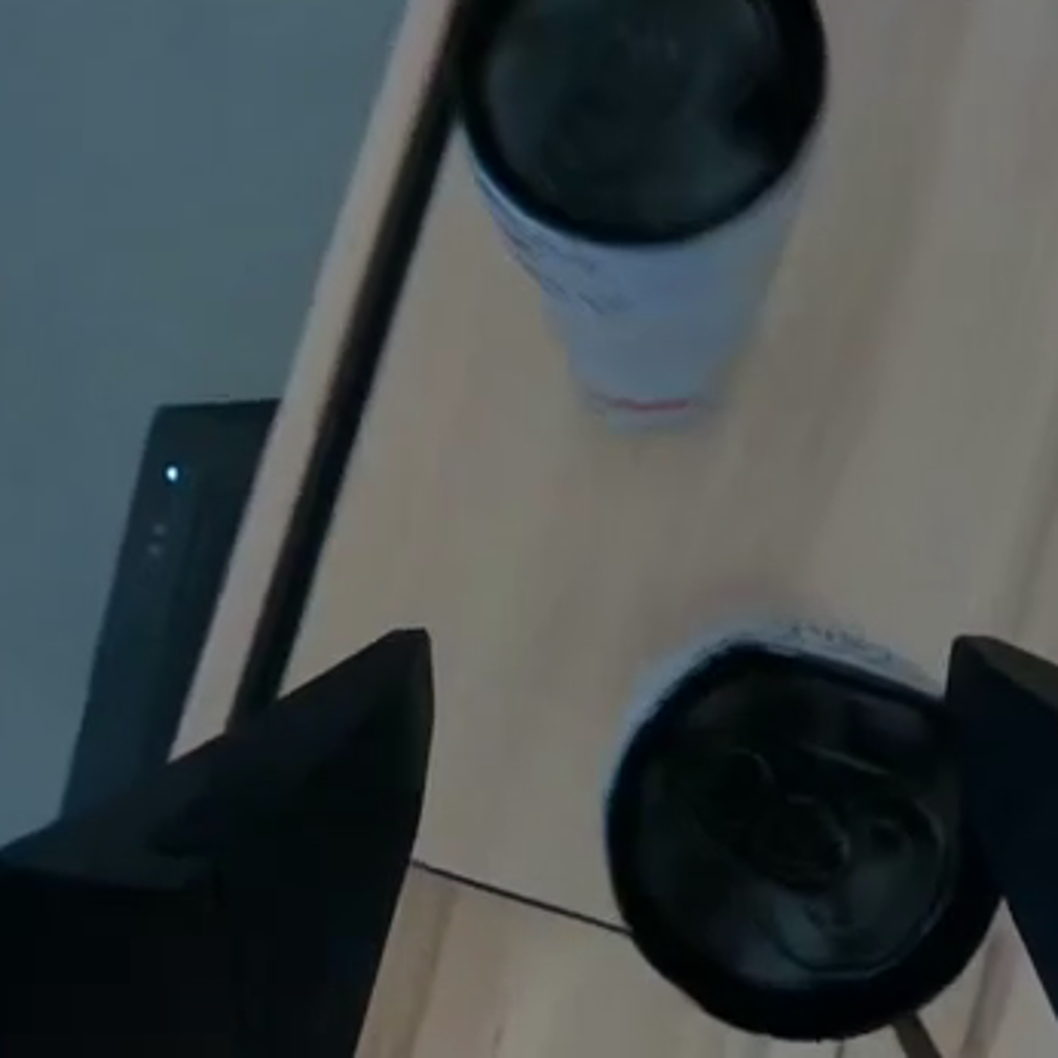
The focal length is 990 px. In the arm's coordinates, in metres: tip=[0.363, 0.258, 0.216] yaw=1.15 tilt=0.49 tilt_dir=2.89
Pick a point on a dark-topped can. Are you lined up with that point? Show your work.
Dark-topped can: at (799, 845)
Where the gripper would land: (721, 683)
Error right in the picture ≈ 0.010 m
Error up in the picture ≈ -0.022 m
Picture right, in the arm's axes = (cos(yaw), sin(yaw)) = (cos(1.15), sin(1.15)) = (0.408, 0.913)
Picture up, in the arm's axes = (-sin(yaw), cos(yaw)) = (-0.913, 0.408)
Move = error right × picture right + error up × picture up = 0.010 × (0.408, 0.913) + (-0.022) × (-0.913, 0.408) = (0.024, 0.000) m
Target = tip + move = (0.363, 0.258) + (0.024, 0.000) = (0.387, 0.258) m
Length of the move = √(0.024² + 0.000²) = 0.024 m
Lined up (within 0.02 m)? 0.024 ≥ 0.02, so no
